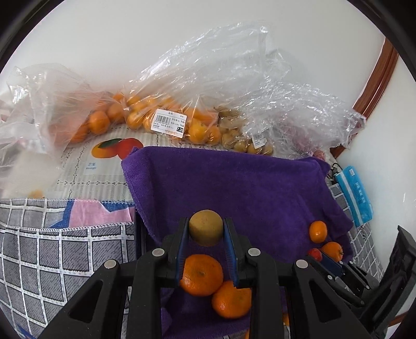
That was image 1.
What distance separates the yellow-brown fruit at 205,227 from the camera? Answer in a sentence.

The range from the camera to the yellow-brown fruit at 205,227 is 4.1 inches.

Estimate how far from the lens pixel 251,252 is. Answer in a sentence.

Relative to the camera, pixel 251,252 sits at a depth of 3.0 inches.

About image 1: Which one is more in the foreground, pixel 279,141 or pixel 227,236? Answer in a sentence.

Between pixel 279,141 and pixel 227,236, the one that comes first in depth is pixel 227,236.

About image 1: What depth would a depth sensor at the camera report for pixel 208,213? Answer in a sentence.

Relative to the camera, pixel 208,213 sits at a depth of 4.4 inches.

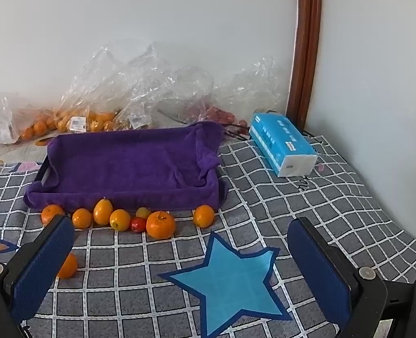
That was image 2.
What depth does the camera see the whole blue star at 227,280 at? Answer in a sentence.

The whole blue star at 227,280 is at a depth of 12.2 inches.

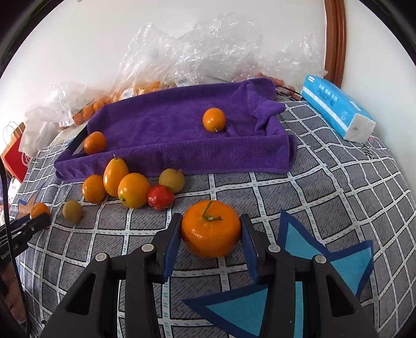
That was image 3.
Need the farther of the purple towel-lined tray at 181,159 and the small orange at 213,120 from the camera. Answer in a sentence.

Of the purple towel-lined tray at 181,159 and the small orange at 213,120, the more remote from the camera is the small orange.

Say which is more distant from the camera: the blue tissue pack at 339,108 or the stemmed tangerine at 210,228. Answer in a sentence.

Of the blue tissue pack at 339,108 and the stemmed tangerine at 210,228, the more remote from the camera is the blue tissue pack.

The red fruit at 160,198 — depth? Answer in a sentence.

The camera depth at the red fruit at 160,198 is 5.2 inches.

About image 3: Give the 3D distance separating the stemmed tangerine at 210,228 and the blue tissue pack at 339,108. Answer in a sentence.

Measured point to point, the stemmed tangerine at 210,228 and the blue tissue pack at 339,108 are 10.5 inches apart.

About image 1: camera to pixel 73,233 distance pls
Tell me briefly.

From the lens, pixel 73,233 is about 4.9 inches away.

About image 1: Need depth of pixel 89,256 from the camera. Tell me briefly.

Measured from the camera, pixel 89,256 is 4.7 inches away.

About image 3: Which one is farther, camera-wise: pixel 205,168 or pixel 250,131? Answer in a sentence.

When pixel 205,168 and pixel 250,131 are compared by camera distance, the farther is pixel 250,131.

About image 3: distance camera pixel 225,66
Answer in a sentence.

The distance from the camera to pixel 225,66 comes out to 11.3 inches.

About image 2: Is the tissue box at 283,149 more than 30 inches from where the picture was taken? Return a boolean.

False

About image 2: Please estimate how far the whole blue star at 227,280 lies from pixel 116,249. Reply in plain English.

Straight-line distance, the whole blue star at 227,280 to pixel 116,249: 6.4 inches.

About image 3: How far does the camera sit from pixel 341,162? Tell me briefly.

The range from the camera to pixel 341,162 is 6.0 inches.

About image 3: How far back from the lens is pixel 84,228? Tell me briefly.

Pixel 84,228 is at a depth of 5.1 inches.

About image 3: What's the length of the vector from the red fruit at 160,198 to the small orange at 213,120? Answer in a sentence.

The distance from the red fruit at 160,198 to the small orange at 213,120 is 4.8 inches.

